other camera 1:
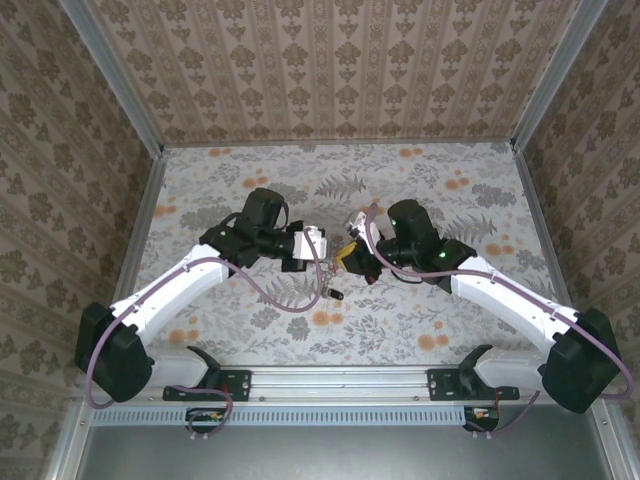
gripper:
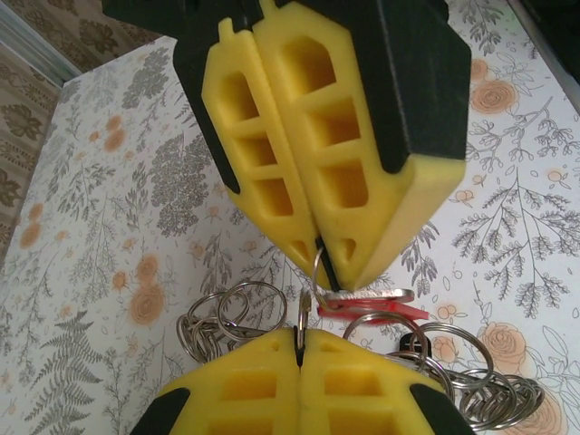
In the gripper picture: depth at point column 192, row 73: 8.1 centimeters.
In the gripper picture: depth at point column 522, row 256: 26.1 centimeters.
